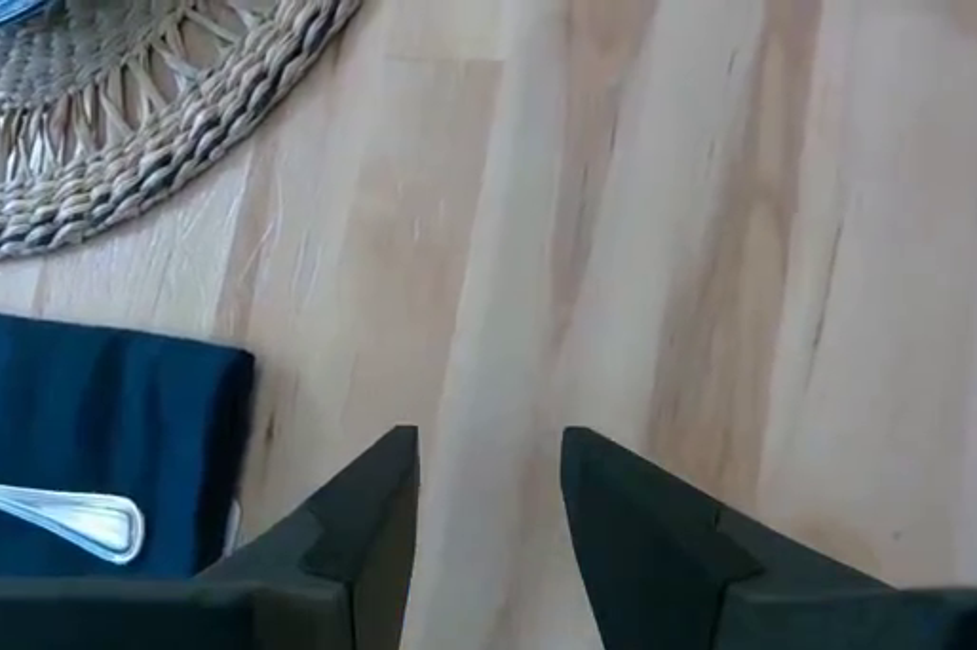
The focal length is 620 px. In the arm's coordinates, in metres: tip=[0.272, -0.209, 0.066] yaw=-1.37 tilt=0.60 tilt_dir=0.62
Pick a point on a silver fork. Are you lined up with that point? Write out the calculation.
Silver fork: pixel (94, 521)
Where the gripper would land if lowered vertically: (532, 461)
Gap right in the image ≈ -0.149 m
Gap up in the image ≈ -0.021 m
Image right, in the arm's axes = (cos(yaw), sin(yaw)) = (cos(-1.37), sin(-1.37)) = (0.199, -0.980)
Image up, in the arm's axes = (-sin(yaw), cos(yaw)) = (0.980, 0.199)
Move = gap right · image right + gap up · image up = -0.149 · (0.199, -0.980) + (-0.021) · (0.980, 0.199) = (-0.050, 0.142) m
Goal = tip + move = (0.272, -0.209) + (-0.050, 0.142) = (0.222, -0.067) m
Length of the move = √((-0.050)² + 0.142²) = 0.151 m
Lined up (within 0.02 m)? 0.151 ≥ 0.02, so no
